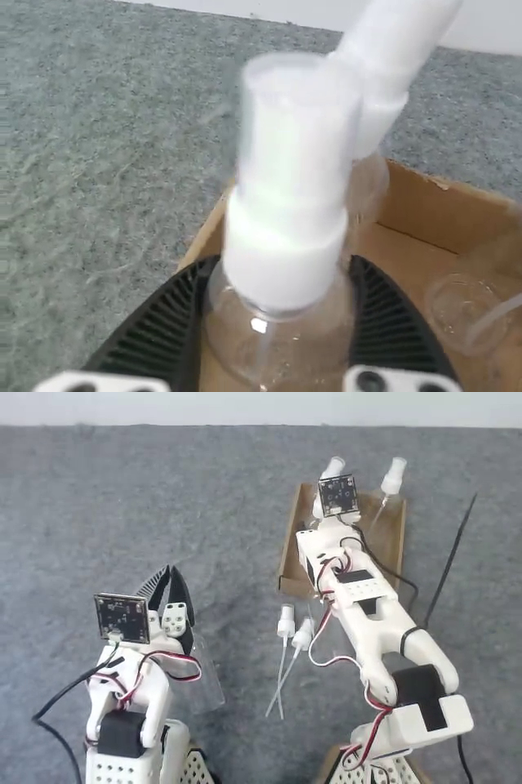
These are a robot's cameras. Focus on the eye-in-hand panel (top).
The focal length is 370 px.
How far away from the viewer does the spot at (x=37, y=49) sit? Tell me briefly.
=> Somewhere near 369 mm.
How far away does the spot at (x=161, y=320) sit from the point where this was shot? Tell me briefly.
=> Looks like 97 mm.
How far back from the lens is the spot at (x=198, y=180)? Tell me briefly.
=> Approximately 289 mm.
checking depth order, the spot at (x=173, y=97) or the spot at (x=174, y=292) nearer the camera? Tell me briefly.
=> the spot at (x=174, y=292)
